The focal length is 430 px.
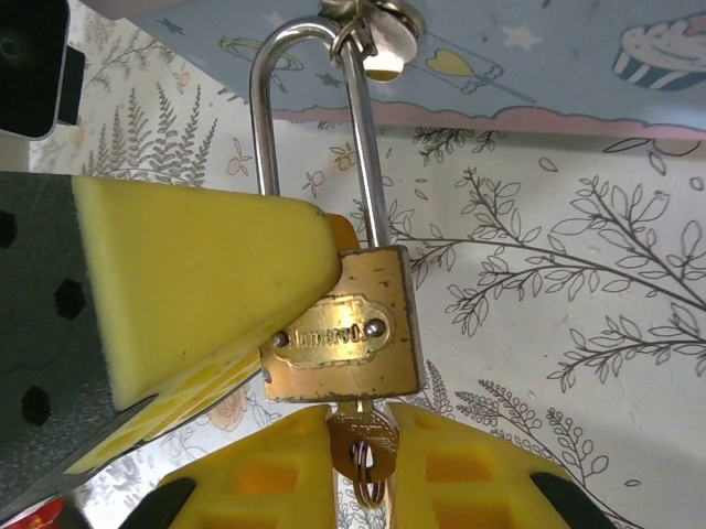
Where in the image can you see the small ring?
[370,485]

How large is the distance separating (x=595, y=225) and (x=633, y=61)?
0.041 meters

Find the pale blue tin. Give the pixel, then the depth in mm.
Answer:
[530,44], 80 mm

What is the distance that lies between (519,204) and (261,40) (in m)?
0.081

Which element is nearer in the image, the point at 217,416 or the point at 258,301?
the point at 258,301

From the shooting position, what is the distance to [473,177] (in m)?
0.126

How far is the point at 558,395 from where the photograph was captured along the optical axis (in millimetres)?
106

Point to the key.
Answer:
(362, 432)

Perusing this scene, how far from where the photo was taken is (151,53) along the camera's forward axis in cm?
25.2

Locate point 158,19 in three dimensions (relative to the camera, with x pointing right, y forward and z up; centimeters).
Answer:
(-5.3, 11.3, 6.5)

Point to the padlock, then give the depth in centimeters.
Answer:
(342,336), 7.3 centimeters

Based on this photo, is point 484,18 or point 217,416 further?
point 217,416

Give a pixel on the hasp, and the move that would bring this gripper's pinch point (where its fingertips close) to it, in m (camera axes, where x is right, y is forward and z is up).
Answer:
(370,22), offset (0.001, -0.012, 0.082)

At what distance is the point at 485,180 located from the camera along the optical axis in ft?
0.404

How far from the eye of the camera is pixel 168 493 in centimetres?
6.1

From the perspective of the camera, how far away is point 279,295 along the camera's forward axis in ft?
0.222

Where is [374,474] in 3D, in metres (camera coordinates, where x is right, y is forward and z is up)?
(0.003, 0.082, -0.040)

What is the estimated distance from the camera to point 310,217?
0.073 metres

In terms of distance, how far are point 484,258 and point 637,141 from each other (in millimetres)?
46

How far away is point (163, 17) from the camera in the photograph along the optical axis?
0.112 m

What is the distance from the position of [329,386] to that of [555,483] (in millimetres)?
37

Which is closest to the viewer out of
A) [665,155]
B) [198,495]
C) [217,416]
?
[198,495]
